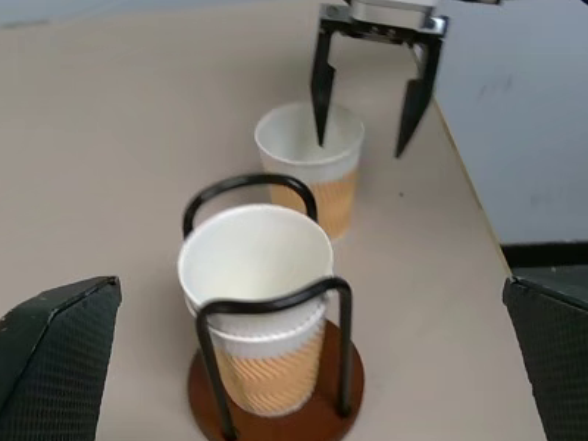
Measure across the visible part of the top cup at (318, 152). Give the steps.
True size ~ 7.7 cm
Opposite edges: (276, 108), (355, 190)
Apparent size = sqrt((355 - 276)**2 + (190 - 108)**2) = 114 px
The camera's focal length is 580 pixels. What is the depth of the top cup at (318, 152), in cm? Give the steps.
Distance from the camera = focal length * true size / apparent size = 580 * 7.7 / 114 = 39.2 cm
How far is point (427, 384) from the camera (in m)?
0.333
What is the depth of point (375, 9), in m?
0.307
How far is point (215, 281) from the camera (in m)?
0.298
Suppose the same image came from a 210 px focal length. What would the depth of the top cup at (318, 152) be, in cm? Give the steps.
Distance from the camera = focal length * true size / apparent size = 210 * 7.7 / 114 = 14.2 cm
